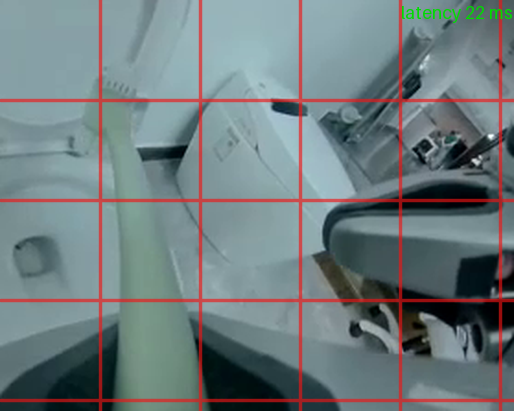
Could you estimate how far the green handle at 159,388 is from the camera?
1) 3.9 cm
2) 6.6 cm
2
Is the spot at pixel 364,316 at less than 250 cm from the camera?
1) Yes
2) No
1
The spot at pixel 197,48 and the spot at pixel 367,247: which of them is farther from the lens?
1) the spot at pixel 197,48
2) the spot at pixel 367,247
1
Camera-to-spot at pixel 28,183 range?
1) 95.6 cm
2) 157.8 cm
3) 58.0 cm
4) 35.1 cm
4
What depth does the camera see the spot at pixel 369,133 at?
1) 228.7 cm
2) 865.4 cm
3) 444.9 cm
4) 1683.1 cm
1
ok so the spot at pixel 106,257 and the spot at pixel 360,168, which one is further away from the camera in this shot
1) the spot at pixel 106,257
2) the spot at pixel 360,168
2
